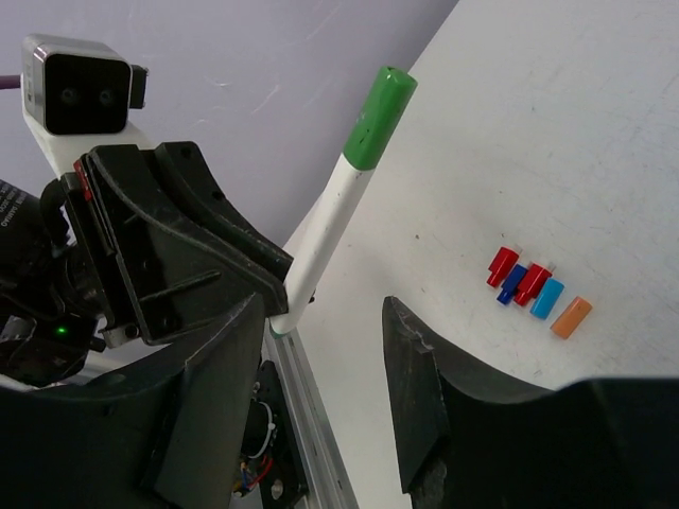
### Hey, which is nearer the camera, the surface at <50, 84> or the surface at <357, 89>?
surface at <50, 84>

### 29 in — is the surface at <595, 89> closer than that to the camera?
yes

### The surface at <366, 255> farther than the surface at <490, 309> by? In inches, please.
6.6

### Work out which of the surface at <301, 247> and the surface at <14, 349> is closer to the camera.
surface at <301, 247>

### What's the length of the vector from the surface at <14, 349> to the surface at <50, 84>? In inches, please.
7.2

